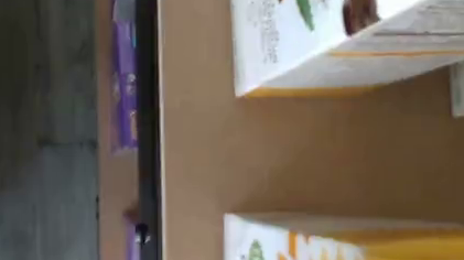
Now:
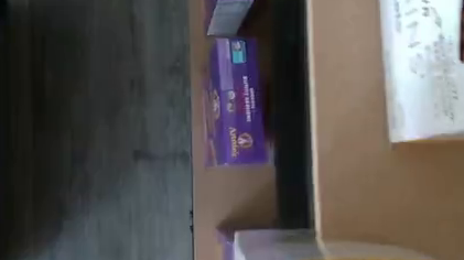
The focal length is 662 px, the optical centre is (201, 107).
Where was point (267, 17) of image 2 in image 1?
hidden
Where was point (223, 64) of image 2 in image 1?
[123, 47]
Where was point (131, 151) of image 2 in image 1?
[36, 139]
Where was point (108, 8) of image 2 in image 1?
out of view
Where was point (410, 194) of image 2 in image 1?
[256, 146]
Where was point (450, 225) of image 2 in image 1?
[294, 176]
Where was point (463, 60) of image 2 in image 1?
out of view
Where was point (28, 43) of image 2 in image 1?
out of view
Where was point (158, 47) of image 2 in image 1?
[64, 33]
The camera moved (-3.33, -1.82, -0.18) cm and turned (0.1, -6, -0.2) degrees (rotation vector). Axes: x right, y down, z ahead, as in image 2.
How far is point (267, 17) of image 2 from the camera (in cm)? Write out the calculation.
Match in image 1: hidden, so can't triangulate
Depth ≈ 94.9 cm
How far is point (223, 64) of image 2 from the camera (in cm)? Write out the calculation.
Match in image 1: (123, 47)
Lens distortion: small
Corrected for the turn = (123, 47) rotated by (-0.1, 6, 0.2) degrees = (193, 48)
Parallax in x = 193 - 223 = -30 px
Pixels from centre = 193 - 201 = -8 px
Depth = (focal length * move right - pixels from centre * move ahead) / parallax = (662 * (-3.33) - (-8) * (-0.18)) / (-30) = (-2204.46 - 1.44) / (-30) = -2205.9 / (-30) = 73.5 cm
